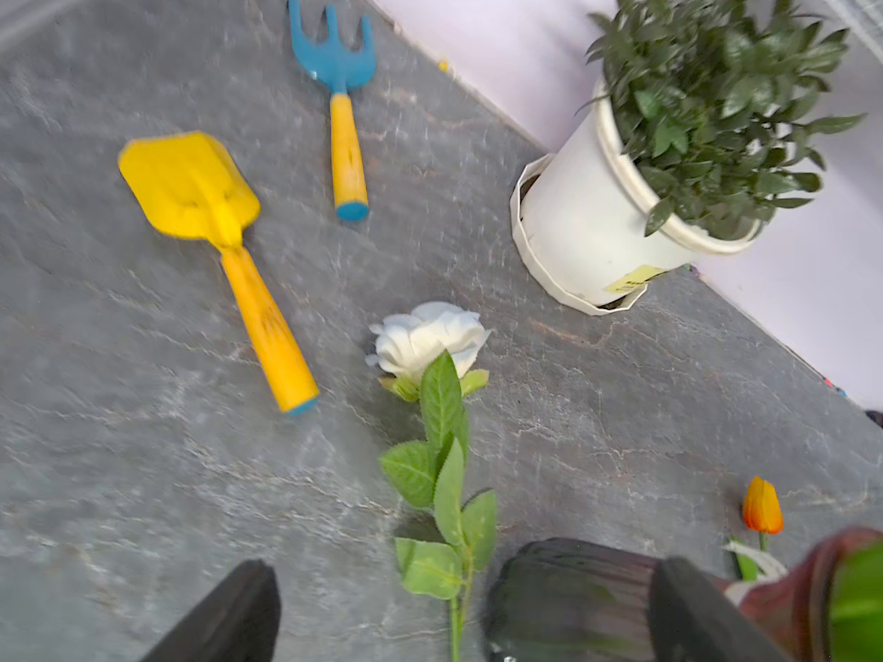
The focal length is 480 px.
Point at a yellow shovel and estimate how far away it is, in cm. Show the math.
Position in the image: (199, 202)
Edge pixels: (157, 138), (318, 390)
Apparent size = √((318 - 157)² + (390 - 138)²) = 299 px
True size ≈ 19.1 cm
Depth = focal length × true size / apparent size = 480 × 19.1 / 299 = 30.7 cm
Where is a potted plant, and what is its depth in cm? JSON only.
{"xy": [681, 164], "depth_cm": 33.0}
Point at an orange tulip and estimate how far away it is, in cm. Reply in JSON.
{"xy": [761, 512], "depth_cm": 44.4}
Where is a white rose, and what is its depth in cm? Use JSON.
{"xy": [437, 327], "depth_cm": 30.7}
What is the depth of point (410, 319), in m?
0.313
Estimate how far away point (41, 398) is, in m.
0.253
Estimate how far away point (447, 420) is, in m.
0.306
